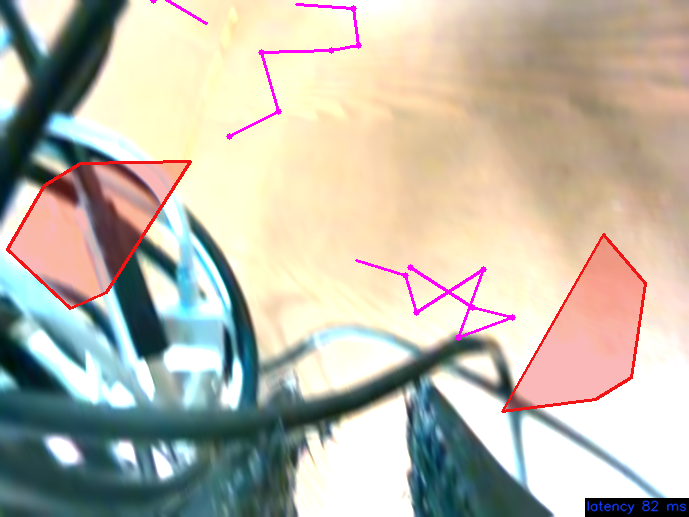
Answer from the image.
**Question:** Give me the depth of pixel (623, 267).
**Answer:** 0.239 metres

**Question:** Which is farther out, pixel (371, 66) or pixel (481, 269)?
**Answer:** Pixel (371, 66)

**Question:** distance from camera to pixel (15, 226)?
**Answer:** 0.792 metres

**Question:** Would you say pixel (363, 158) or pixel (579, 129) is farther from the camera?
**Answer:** Pixel (363, 158)

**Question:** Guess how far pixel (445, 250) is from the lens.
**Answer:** 0.336 metres

